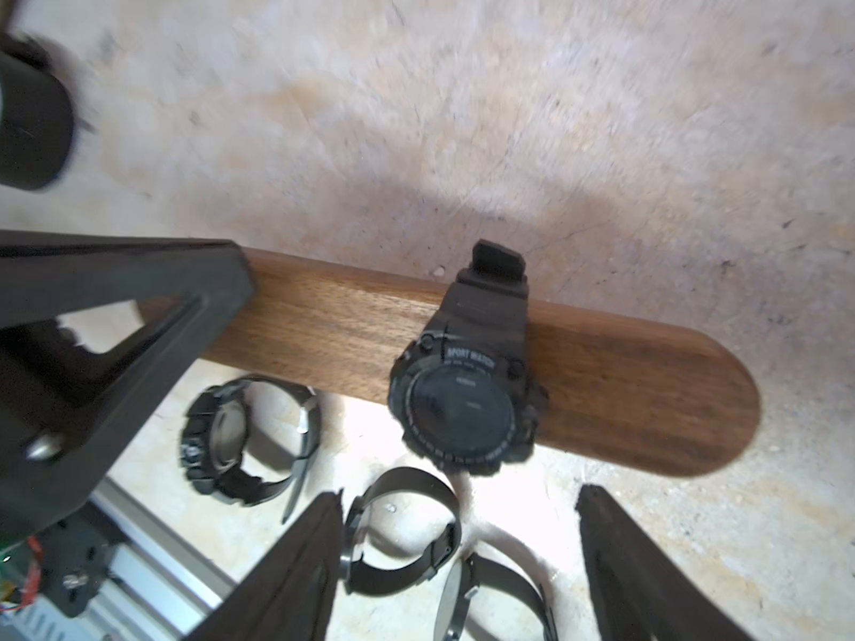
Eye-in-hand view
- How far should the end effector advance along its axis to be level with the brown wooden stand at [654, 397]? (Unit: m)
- 0.035 m
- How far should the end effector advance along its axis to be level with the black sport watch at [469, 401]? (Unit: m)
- 0.029 m
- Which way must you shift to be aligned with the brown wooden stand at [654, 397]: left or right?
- right
